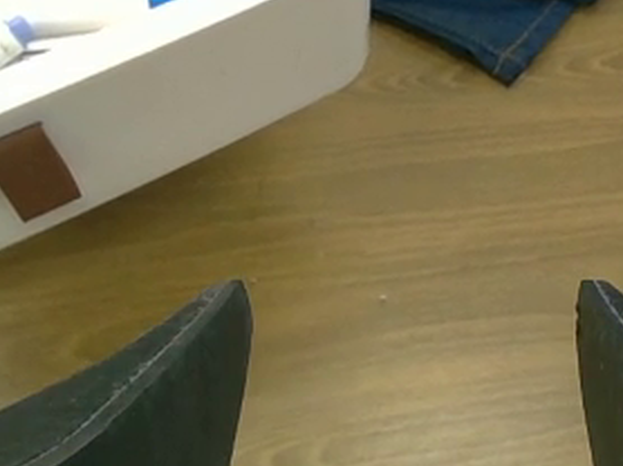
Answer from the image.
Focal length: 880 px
> I'd like the distance from the camera to the open drawer at x=216, y=59. Report lengths in mm.
294
> Calculate the distance from point x=361, y=305 to point x=189, y=402. Report lengths in mm.
357
> Where along the depth axis is point x=545, y=193, counting from the camera? Report lengths in mm.
492
> I want to know how far point x=151, y=169 is from the camera. Report lengths in mm.
328
> How far are point x=19, y=413 and the open drawer at x=216, y=59 from each other? Report lengths in mm.
210
> Camera distance of point x=361, y=305? Report lengths in mm.
471
